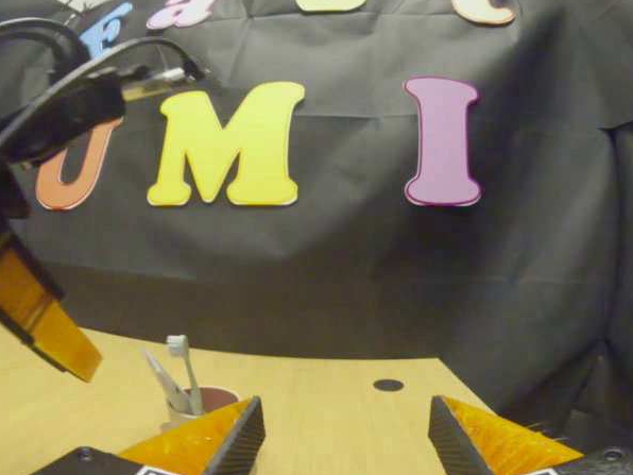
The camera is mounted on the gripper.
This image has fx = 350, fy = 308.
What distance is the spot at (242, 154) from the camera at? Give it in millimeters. 702 mm
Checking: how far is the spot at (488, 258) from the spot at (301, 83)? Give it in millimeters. 599 mm
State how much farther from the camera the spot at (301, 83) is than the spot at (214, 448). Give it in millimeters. 603 mm
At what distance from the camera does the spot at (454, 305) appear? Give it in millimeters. 659 mm
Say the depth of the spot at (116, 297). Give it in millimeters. 713 mm
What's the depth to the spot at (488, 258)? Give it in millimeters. 633 mm
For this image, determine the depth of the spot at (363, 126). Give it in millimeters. 660 mm
